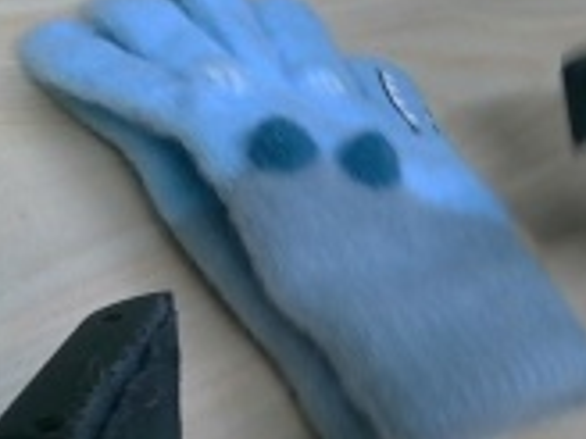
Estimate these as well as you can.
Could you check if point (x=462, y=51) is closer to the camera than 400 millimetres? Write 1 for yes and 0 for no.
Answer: 1
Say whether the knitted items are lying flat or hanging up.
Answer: Lying flat
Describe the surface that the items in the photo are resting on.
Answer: They are resting on a light, wood-grained surface.
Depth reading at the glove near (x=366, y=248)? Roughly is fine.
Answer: 147 millimetres from the camera.
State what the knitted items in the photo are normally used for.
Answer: They are worn on the hands to keep them warm.
